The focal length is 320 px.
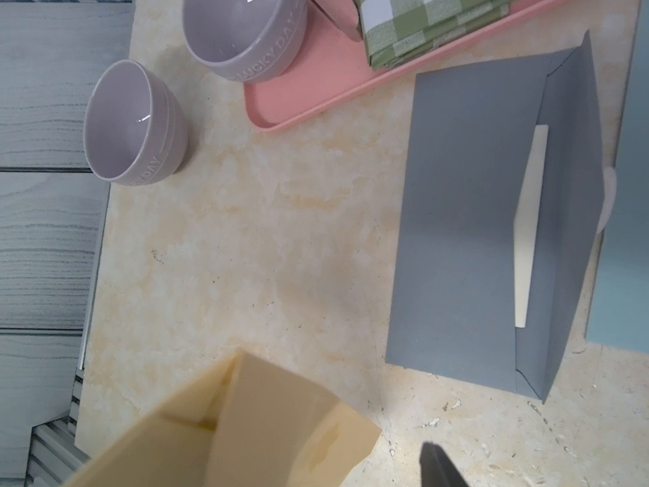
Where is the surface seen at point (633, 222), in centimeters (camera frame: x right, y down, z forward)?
(19.2, -1.2, 18.2)

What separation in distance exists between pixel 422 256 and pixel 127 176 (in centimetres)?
29.3

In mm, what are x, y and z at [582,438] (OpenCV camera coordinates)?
(165, 116, 179)

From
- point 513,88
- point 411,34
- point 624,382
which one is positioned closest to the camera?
point 624,382

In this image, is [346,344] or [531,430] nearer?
[531,430]

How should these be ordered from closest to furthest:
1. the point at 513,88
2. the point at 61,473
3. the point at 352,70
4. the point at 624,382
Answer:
1. the point at 624,382
2. the point at 513,88
3. the point at 352,70
4. the point at 61,473

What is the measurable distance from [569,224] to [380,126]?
0.518ft

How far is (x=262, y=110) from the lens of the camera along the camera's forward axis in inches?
13.17

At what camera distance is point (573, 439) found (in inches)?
7.13

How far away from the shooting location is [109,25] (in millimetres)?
498

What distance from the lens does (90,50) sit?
484mm

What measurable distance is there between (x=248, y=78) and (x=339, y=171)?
0.11 meters

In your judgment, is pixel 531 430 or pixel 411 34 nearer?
pixel 531 430

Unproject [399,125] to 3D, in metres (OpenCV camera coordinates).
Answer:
(0.063, -0.089, 0.265)

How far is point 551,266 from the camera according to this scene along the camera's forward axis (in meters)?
0.20

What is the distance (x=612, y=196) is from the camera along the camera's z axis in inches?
7.46

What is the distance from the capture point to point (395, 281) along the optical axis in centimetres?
25.1

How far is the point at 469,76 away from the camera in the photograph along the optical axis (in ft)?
0.80

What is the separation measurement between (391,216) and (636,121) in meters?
0.17

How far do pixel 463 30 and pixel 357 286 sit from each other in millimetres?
197

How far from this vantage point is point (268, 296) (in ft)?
1.02

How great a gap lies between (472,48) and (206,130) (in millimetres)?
278
